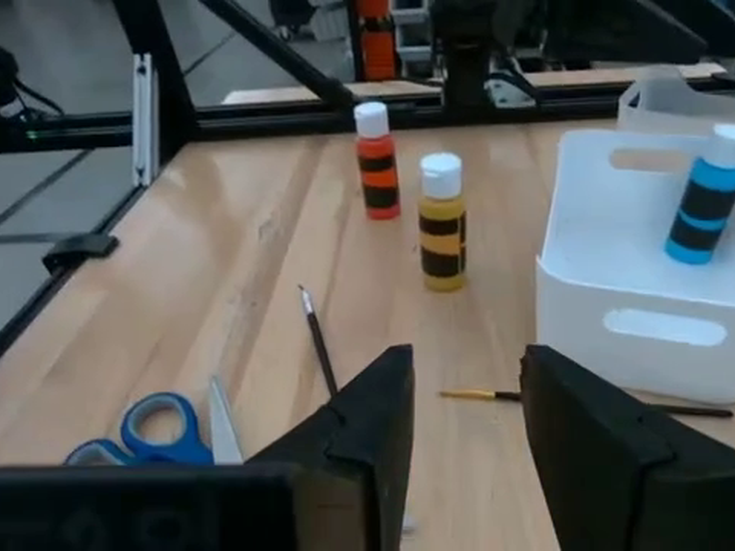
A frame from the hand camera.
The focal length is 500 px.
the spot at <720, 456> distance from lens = 5.6 cm.
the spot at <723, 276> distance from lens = 33.7 cm.
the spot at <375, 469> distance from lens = 6.2 cm.
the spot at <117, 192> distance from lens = 65.4 cm.
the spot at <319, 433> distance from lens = 6.7 cm.
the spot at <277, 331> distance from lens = 37.1 cm.
